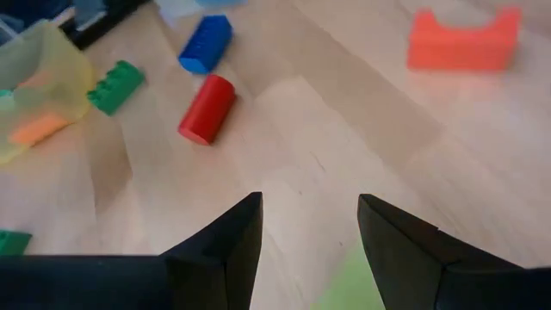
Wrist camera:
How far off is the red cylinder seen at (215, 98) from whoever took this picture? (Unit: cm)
24.7

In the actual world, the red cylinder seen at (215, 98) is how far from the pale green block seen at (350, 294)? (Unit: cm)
18.5

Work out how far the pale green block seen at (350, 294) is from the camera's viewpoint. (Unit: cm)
16.5

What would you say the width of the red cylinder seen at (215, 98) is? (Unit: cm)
3.0

